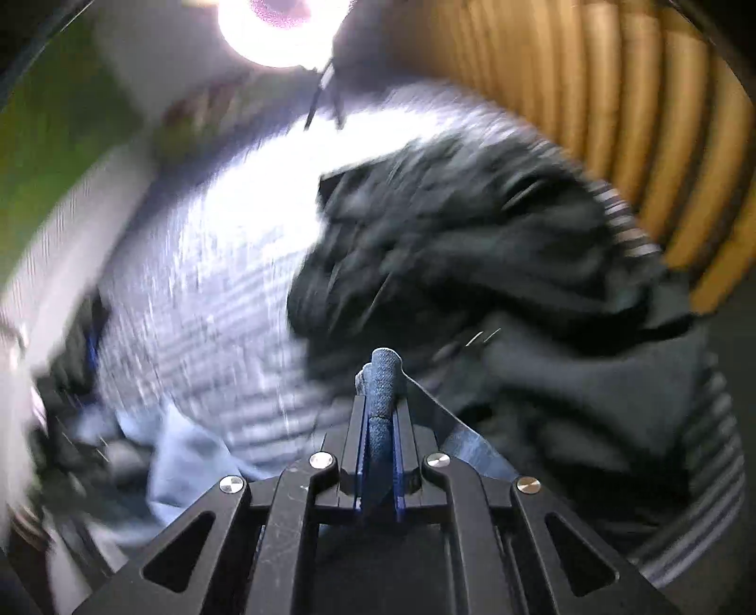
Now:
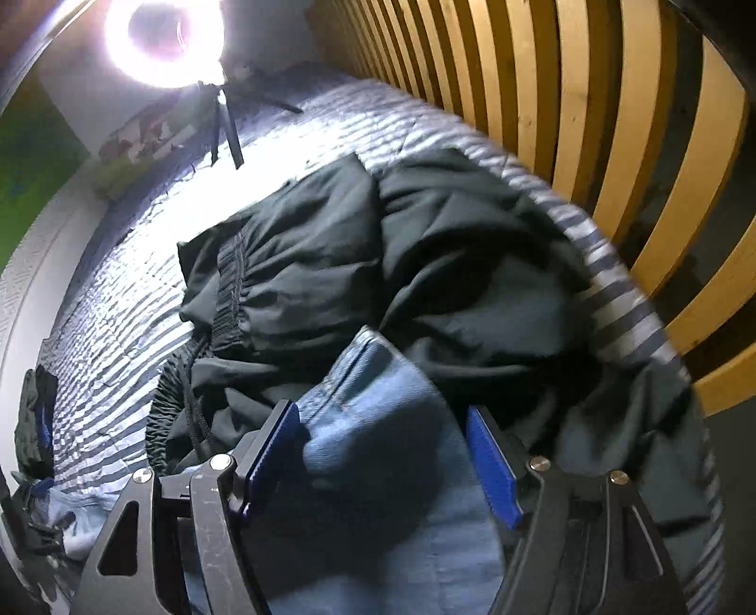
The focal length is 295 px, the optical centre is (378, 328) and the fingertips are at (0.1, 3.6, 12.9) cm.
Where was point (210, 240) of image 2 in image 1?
[346, 178]
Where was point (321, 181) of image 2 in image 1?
[450, 141]
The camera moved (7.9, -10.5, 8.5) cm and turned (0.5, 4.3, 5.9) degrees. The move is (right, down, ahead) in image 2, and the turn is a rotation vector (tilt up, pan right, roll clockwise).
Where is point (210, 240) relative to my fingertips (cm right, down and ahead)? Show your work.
In image 1: (346, 178)
Lens distortion: too large to triangulate
Depth ≈ 21.7 cm
Right of the camera ≈ -14.7 cm
Down from the camera ≈ -7.6 cm
From the fingertips = (right, down, depth) - fingertips = (-14.7, -7.6, 21.7) - (0.1, 3.6, 12.9) = (-14.8, -11.2, 8.8) cm
Between the fingers? no
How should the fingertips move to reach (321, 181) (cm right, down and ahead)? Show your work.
In image 1: (450, 141)
Lens distortion: too large to triangulate
Depth ≈ 19.0 cm
Right of the camera ≈ -4.2 cm
Down from the camera ≈ -10.6 cm
From the fingertips = (right, down, depth) - fingertips = (-4.2, -10.6, 19.0) - (0.1, 3.6, 12.9) = (-4.3, -14.2, 6.1) cm
Between the fingers? no
